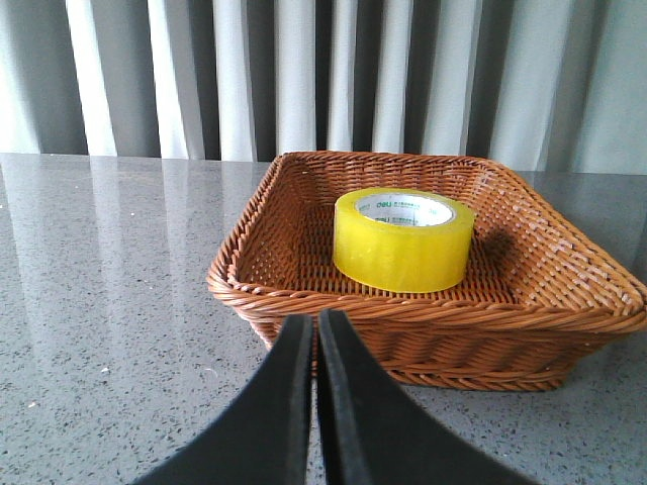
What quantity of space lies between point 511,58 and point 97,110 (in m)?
0.61

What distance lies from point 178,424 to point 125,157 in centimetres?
59.9

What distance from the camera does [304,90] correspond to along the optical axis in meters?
0.74

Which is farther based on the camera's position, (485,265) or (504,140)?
(504,140)

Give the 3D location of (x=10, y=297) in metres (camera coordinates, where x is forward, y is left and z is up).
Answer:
(0.380, 0.239, -0.059)

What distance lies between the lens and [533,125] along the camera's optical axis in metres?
0.74

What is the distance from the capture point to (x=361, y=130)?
2.565 ft

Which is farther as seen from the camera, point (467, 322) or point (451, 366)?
point (451, 366)

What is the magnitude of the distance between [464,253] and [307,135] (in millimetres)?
429

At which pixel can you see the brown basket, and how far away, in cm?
(304, 304), 25.6 cm

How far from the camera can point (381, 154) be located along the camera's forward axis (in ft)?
1.81

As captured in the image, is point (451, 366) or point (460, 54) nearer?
point (451, 366)

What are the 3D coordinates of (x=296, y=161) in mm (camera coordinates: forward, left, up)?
(545, 30, 65)

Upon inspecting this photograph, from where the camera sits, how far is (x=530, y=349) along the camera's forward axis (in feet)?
0.88

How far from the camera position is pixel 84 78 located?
731mm

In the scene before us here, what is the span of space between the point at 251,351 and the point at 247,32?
530 millimetres

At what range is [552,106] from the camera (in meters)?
0.73

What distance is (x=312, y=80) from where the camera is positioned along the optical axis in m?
0.74
